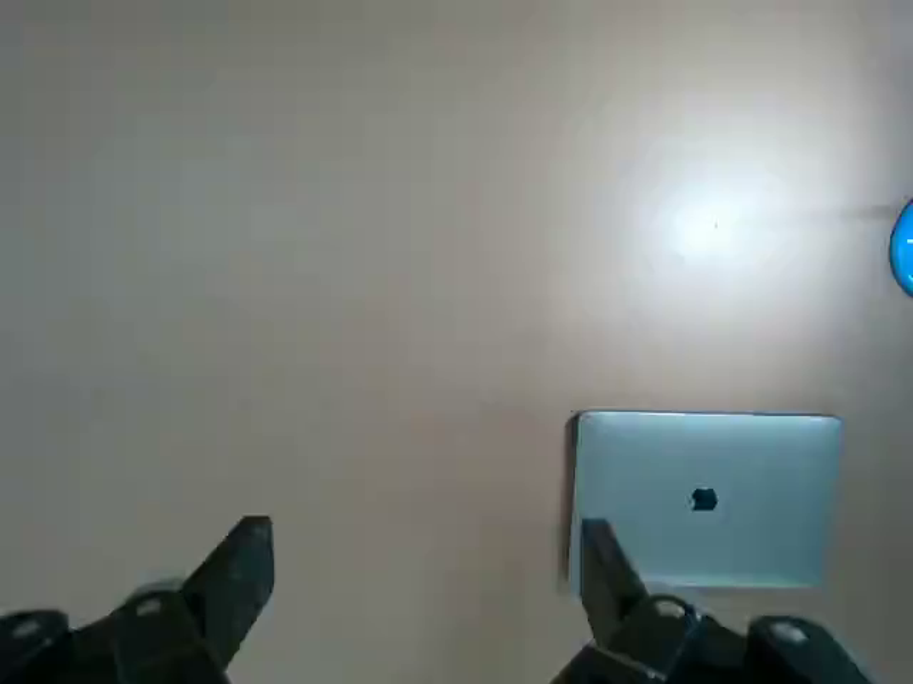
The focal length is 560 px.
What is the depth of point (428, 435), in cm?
62.5
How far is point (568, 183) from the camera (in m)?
0.591
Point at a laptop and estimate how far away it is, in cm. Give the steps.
Pixel: (715, 499)
Endpoints: (573, 501), (831, 507)
Size in pixels = sqrt((831 - 573)**2 + (507 - 501)**2) = 258 px
Actual size ~ 30.2 cm
Distance = focal length * actual size / size in pixels = 560 * 30.2 / 258 = 65.6 cm
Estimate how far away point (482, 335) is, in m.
0.611
